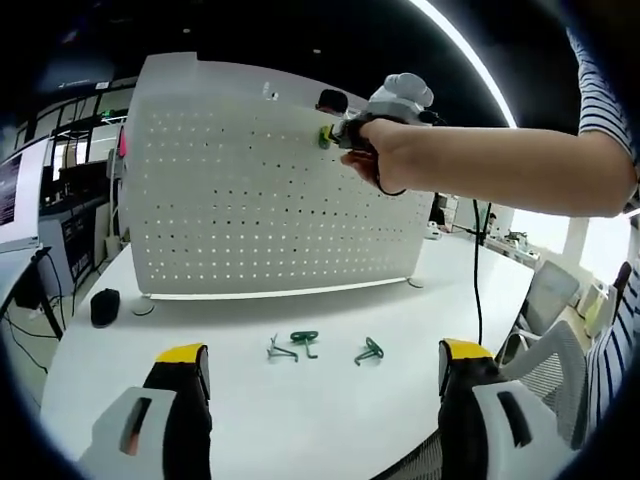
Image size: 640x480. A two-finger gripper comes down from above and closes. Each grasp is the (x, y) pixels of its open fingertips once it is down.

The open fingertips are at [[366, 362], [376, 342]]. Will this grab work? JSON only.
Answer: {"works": true}

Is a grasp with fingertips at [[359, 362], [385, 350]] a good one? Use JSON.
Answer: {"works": true}

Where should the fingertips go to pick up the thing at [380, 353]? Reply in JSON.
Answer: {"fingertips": [[366, 366], [378, 341]]}

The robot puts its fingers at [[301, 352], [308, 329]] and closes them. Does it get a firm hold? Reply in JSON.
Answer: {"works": true}

